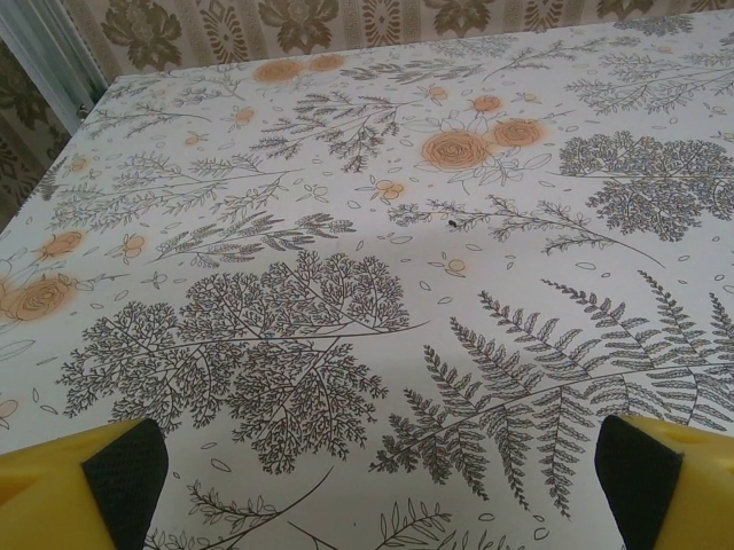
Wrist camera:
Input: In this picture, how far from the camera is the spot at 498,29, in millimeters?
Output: 390 mm.
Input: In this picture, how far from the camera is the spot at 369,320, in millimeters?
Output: 199 mm.
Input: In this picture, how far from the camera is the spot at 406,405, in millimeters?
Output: 172 mm.
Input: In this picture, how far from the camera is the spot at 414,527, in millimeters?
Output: 145 mm.
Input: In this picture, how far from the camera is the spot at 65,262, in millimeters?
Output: 244 mm.
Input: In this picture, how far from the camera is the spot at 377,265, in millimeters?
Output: 219 mm.
